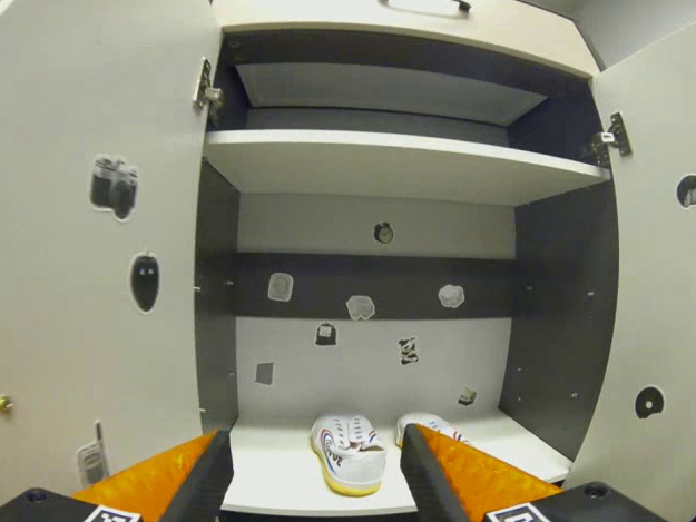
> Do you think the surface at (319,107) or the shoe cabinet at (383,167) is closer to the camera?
shoe cabinet at (383,167)
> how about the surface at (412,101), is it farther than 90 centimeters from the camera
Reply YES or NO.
NO.
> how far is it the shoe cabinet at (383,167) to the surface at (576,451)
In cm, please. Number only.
53.6
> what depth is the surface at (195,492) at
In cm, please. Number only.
8.3
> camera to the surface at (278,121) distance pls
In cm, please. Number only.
58.4
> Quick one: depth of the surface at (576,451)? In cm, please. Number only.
36.4
